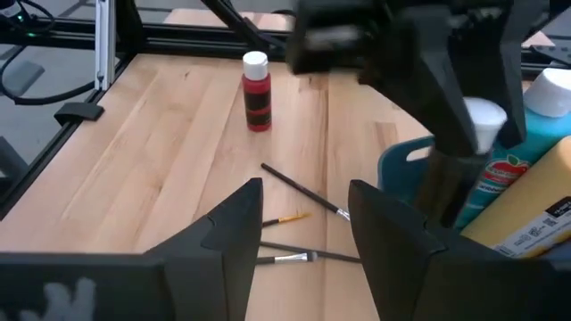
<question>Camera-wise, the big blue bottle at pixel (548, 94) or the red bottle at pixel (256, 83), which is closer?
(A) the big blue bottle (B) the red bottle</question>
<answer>(A)</answer>
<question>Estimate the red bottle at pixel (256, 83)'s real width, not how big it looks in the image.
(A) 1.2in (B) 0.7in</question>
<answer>(A)</answer>
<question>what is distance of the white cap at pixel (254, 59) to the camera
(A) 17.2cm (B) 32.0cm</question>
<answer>(B)</answer>
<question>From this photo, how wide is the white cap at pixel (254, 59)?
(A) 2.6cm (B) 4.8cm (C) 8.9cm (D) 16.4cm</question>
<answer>(A)</answer>
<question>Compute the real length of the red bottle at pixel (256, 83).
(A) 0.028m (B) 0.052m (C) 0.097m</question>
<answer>(C)</answer>
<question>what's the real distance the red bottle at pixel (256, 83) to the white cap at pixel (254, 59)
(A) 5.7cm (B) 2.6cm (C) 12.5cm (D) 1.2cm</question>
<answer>(B)</answer>
